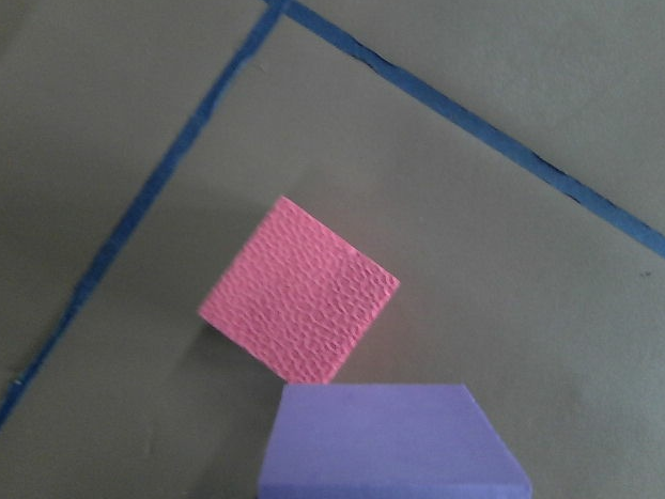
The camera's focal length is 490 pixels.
Give a pixel on a purple block, and its distance along the optical axis in mm. (386, 449), 124 mm
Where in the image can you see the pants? I can't see the pants here.
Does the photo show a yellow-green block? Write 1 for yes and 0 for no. 0
Compute the depth of the point at (189, 479) in camera coordinates. [mm] Tell me briefly. Somewhere near 261 mm.
Determine whether the point at (188, 268) is positioned at a distance of less than 500 mm from the camera. Write 1 for yes and 0 for no. 1
